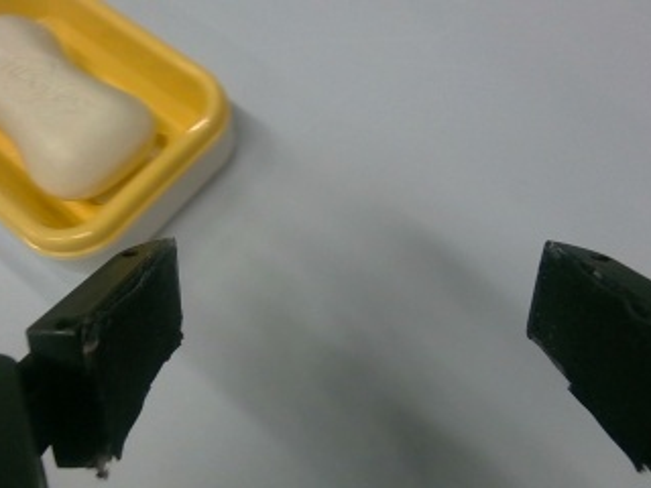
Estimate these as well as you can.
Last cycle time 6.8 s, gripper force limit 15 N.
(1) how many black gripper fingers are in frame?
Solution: Two black gripper fingers are visible.
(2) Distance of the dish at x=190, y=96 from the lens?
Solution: Around 7.2 inches.
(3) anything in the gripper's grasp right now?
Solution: No, nothing
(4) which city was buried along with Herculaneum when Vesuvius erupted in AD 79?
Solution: Pompeii was buried in the same eruption.
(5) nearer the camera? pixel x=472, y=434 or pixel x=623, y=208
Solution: pixel x=472, y=434
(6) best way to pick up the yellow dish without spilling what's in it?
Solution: Grip the rim, keep it level
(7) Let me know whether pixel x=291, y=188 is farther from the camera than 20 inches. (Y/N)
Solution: N
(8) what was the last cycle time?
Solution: 6.8 s
